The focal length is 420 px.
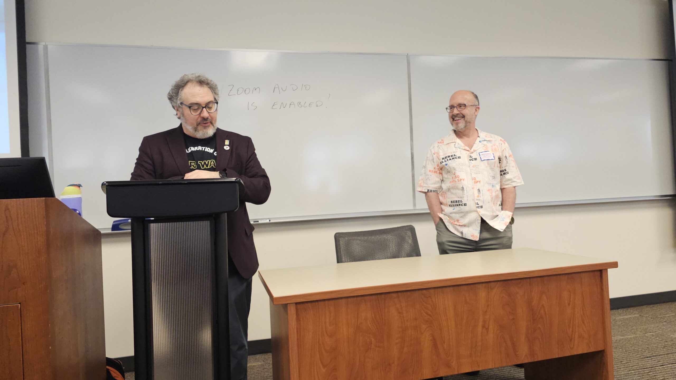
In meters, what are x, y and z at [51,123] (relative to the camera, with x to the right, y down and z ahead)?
(-1.72, -0.40, 2.54)

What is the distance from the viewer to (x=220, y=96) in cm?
278

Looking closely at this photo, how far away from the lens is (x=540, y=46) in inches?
132

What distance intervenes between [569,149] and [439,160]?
5.11 ft

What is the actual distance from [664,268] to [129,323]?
413 centimetres

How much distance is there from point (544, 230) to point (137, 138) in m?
2.99

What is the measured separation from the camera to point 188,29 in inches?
109

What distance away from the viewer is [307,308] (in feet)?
4.42

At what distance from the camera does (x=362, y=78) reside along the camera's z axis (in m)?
3.00

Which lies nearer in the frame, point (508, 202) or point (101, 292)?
point (101, 292)

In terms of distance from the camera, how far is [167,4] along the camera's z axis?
274 centimetres

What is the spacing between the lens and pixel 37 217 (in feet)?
2.95

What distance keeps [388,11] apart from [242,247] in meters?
2.19

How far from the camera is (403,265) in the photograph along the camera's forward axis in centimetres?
180

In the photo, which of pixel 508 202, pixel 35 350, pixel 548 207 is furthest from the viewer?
pixel 548 207

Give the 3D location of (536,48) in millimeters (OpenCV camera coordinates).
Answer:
(1565, -1119, 3336)

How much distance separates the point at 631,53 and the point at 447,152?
231 cm

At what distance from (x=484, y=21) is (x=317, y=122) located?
5.06ft

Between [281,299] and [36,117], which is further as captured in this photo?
[36,117]

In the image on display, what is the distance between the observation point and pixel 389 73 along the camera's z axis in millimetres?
3037

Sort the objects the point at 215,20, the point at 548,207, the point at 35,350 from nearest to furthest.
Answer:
the point at 35,350, the point at 215,20, the point at 548,207

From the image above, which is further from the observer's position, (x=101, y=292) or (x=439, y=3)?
(x=439, y=3)

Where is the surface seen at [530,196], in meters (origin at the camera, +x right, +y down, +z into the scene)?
(1.47, 0.05, 3.23)
